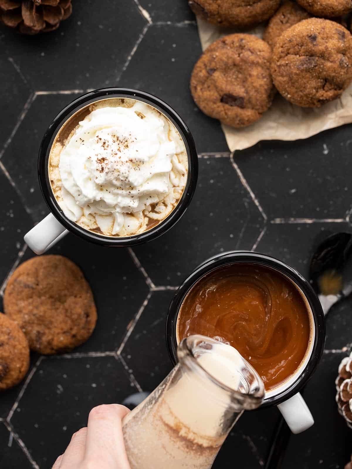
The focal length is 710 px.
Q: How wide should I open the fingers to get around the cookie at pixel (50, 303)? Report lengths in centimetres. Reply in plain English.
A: In reality, the cookie at pixel (50, 303) is 6 centimetres wide.
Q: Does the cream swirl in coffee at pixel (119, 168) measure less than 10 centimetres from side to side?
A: Yes
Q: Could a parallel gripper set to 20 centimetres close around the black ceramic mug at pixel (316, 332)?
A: Yes
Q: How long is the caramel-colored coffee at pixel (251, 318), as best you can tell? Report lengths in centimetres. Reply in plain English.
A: In real life, the caramel-colored coffee at pixel (251, 318) is about 7 centimetres long.
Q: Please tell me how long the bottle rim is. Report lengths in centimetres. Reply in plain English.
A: The true length of the bottle rim, not its pixel size, is 5 centimetres.
